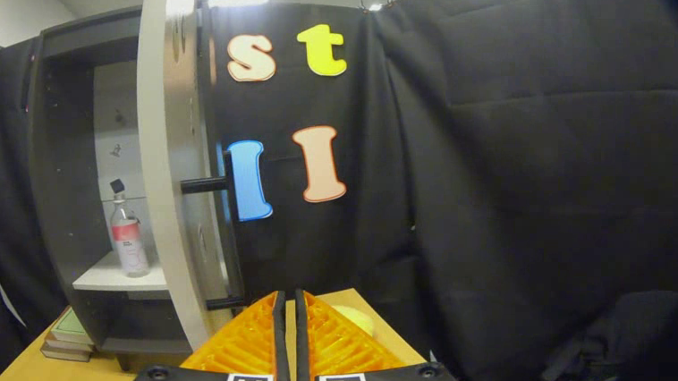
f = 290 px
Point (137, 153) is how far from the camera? I'd say 0.627 m.
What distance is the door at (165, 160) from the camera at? About 0.245 m from the camera.
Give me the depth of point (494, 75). I'd estimate 0.757 m.
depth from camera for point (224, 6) It's 0.848 m away.
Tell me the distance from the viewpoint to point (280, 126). That's 0.968 m.
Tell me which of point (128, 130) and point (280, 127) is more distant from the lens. Point (280, 127) sits farther back.
